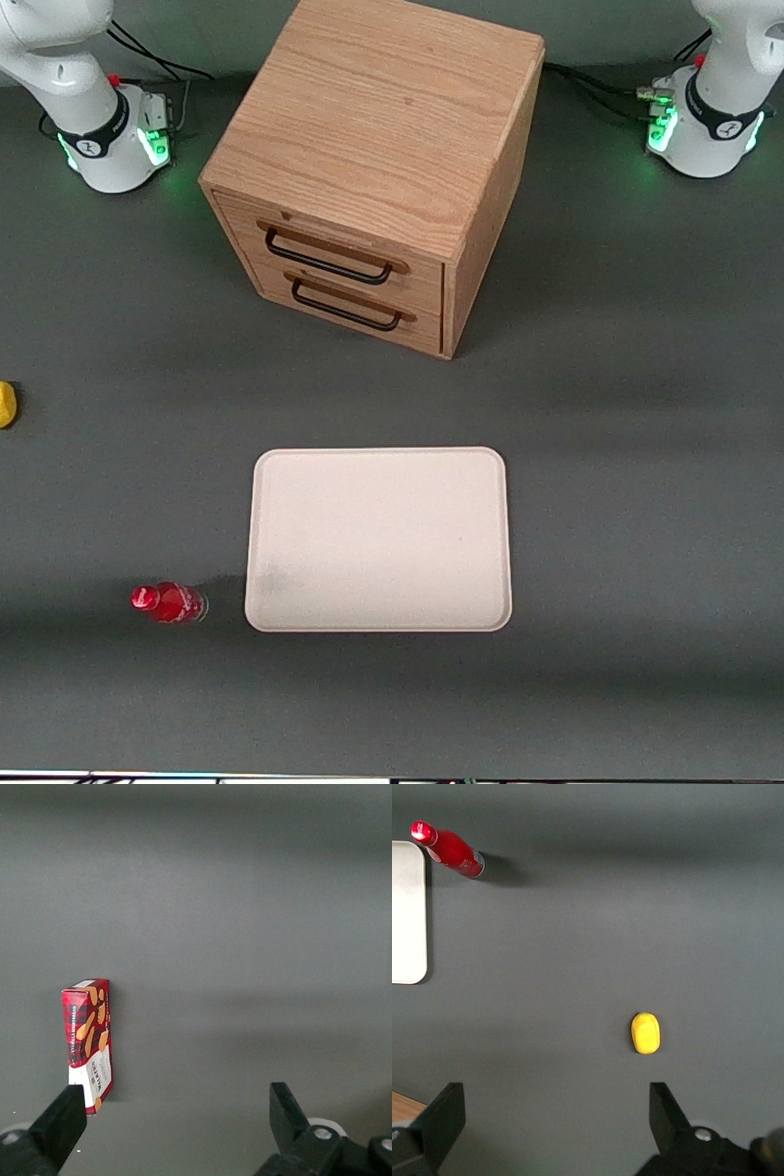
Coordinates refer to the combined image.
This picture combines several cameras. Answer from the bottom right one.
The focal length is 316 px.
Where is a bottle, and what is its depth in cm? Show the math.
Pixel: (448, 848)
Opposite edges: (439, 863), (454, 834)
Apparent size = √((454 − 439)² + (863 − 834)²) = 33 px
Actual size ≈ 4.7 cm
Depth = focal length × actual size / apparent size = 316 × 4.7 / 33 = 45.0 cm
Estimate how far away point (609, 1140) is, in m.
0.653
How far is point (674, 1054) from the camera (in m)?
0.627
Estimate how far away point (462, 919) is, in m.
0.598
